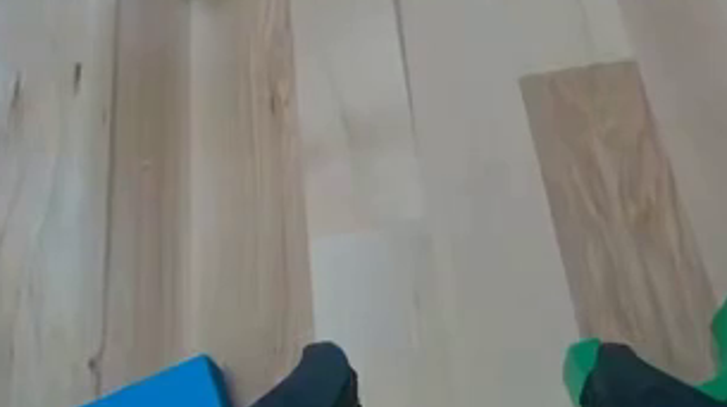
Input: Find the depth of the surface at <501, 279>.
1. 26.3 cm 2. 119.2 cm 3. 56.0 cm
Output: 1
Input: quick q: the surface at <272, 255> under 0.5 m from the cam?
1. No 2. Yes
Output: 2
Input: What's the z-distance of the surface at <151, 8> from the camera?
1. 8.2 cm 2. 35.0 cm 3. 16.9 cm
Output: 2
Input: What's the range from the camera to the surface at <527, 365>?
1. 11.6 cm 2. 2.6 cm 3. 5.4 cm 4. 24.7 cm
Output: 4
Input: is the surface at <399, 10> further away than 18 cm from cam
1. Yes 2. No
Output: 1
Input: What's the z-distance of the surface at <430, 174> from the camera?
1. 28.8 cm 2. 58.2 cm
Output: 1
